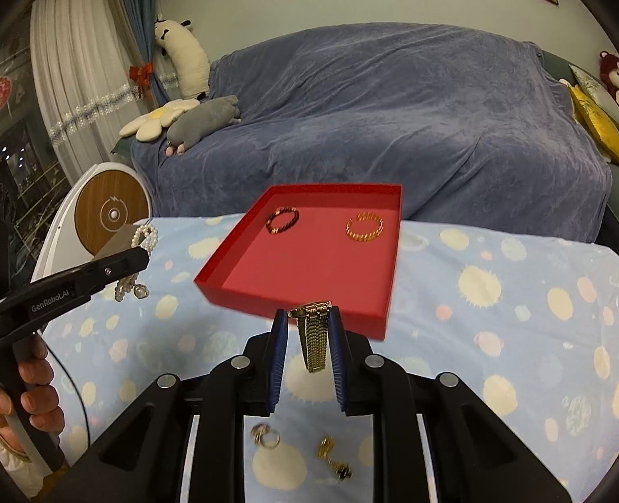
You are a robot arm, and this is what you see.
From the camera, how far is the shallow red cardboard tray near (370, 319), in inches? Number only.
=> 8.5
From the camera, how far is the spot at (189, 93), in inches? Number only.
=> 54.4
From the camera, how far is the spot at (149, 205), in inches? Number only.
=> 43.9
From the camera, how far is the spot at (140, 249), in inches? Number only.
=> 6.1
